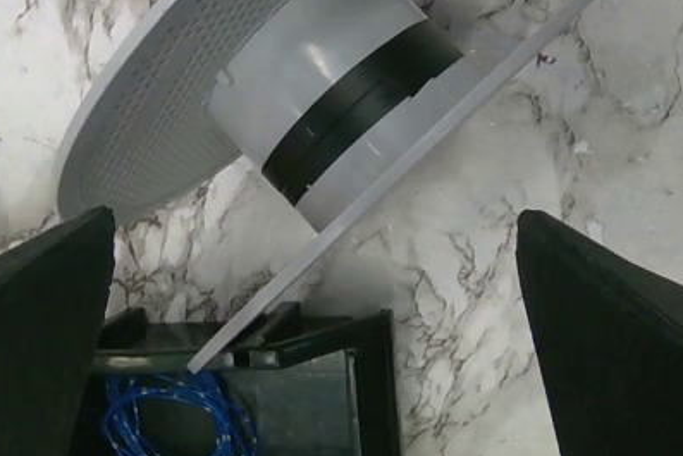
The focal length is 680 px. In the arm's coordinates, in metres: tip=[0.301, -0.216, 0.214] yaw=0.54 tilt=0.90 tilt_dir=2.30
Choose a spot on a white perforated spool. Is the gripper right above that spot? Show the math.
White perforated spool: at (141, 141)
Spot straight below the gripper: (365, 203)
Gap right in the picture ≈ -0.062 m
Gap up in the picture ≈ 0.019 m
Picture right, in the arm's axes = (cos(yaw), sin(yaw)) = (cos(0.54), sin(0.54)) = (0.858, 0.514)
Picture up, in the arm's axes = (-sin(yaw), cos(yaw)) = (-0.514, 0.858)
Move = gap right * picture right + gap up * picture up = -0.062 * (0.858, 0.514) + 0.019 * (-0.514, 0.858) = (-0.063, -0.016) m
New position = tip + move = (0.301, -0.216) + (-0.063, -0.016) = (0.238, -0.232) m
Length of the move = sqrt((-0.063)^2 + (-0.016)^2) = 0.065 m
Lined up (within 0.02 m)? 0.065 >= 0.02, so no
